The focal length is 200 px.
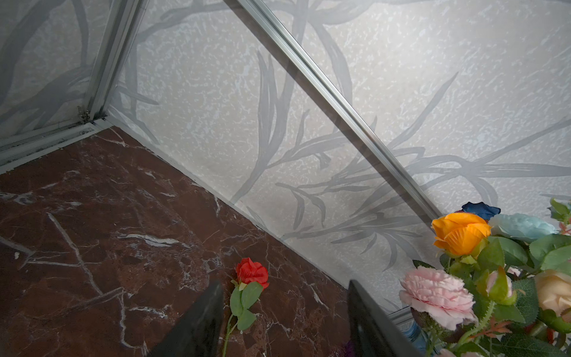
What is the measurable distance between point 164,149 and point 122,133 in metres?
0.090

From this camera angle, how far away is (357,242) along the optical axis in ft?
2.206

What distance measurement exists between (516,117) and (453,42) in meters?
0.237

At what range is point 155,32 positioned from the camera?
1.362ft

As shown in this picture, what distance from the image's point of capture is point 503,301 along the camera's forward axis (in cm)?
20.8

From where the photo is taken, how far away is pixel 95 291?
0.929 ft

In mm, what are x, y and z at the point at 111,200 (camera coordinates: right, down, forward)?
(-320, 39, 370)

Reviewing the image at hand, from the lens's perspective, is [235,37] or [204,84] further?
[204,84]

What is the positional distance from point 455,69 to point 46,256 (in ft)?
2.514

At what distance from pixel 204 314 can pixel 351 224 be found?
0.622 meters

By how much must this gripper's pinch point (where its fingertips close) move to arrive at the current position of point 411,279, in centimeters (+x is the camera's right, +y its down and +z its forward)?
(15.3, 6.3, 14.5)

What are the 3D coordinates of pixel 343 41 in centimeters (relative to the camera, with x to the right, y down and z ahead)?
(12.1, -26.1, 40.9)

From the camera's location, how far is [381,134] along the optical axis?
1.627 feet

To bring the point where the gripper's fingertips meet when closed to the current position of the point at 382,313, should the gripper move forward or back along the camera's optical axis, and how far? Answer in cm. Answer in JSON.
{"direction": "back", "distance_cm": 2.2}

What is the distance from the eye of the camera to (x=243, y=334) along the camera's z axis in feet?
1.267

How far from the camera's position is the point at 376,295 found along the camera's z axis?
0.794m

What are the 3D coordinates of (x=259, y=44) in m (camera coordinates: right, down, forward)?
(-0.052, -0.260, 0.418)

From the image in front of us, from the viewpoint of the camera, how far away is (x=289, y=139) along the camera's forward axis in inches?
20.28

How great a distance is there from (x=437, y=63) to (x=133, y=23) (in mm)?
623

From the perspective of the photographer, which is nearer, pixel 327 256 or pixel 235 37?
pixel 235 37

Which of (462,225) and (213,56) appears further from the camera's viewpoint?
(213,56)

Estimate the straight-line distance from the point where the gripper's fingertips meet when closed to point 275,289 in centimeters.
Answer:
46.5

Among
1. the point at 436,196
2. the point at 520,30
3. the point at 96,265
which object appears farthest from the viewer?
the point at 436,196

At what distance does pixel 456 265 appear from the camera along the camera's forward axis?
289 mm

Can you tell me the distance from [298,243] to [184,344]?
2.099 feet

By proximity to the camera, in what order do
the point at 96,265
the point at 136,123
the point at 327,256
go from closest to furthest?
the point at 96,265 < the point at 136,123 < the point at 327,256

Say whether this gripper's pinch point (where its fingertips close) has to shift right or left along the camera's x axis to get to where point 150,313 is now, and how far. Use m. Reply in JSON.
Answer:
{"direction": "left", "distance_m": 0.208}
